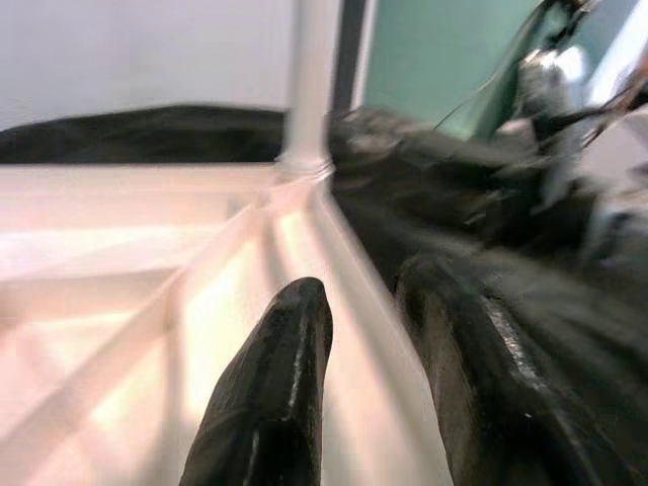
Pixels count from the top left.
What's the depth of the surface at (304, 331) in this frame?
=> 7.2 centimeters, roughly.
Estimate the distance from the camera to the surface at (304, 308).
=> The depth is 7.9 centimeters.
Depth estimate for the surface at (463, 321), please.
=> Depth: 6.8 centimeters.
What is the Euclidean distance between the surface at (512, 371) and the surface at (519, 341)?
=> 0.7 centimeters
